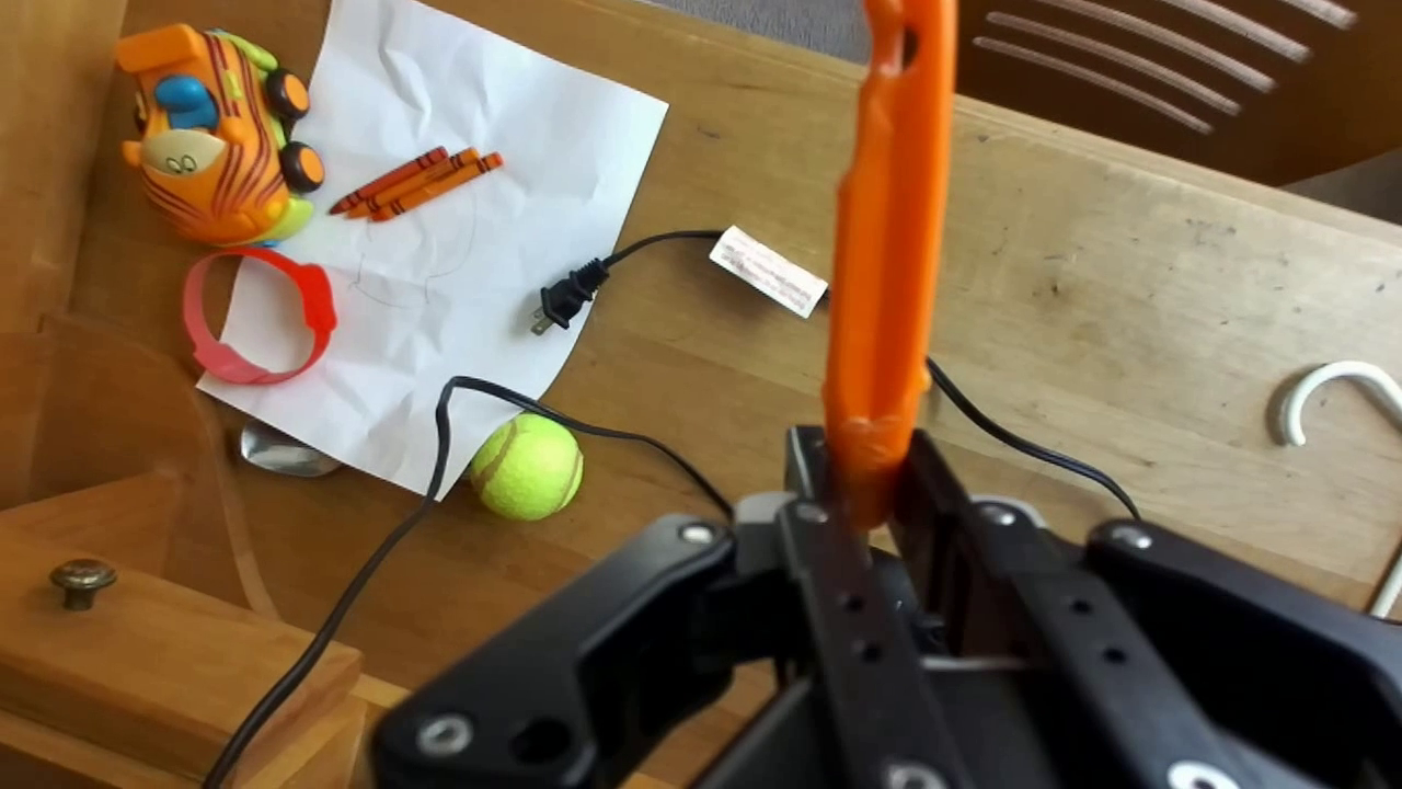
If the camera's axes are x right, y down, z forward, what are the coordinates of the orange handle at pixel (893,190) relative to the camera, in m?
0.030, -0.034, 0.131
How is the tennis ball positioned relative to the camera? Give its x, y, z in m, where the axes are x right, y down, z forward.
-0.099, 0.036, 0.448
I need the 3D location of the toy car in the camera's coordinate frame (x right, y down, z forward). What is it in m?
-0.270, -0.165, 0.448
